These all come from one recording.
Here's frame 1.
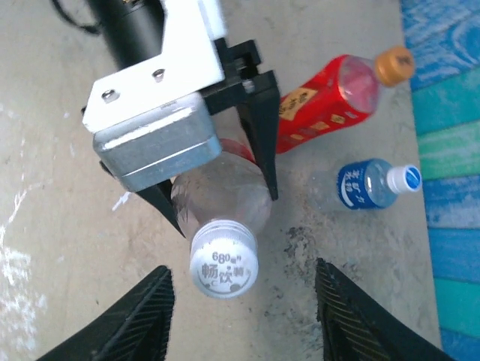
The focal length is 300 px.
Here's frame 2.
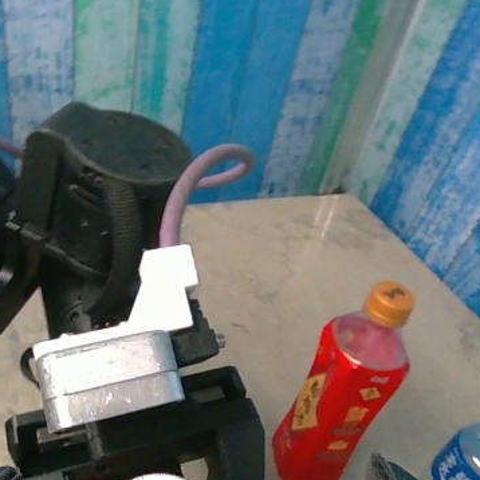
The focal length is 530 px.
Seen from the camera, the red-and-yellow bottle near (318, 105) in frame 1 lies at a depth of 30 cm.
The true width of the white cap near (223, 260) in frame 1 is 3 cm.
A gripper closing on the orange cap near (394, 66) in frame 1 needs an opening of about 3 cm.
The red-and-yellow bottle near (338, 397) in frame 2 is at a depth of 39 cm.
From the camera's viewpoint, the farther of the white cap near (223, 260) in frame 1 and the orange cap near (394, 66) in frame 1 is the orange cap.
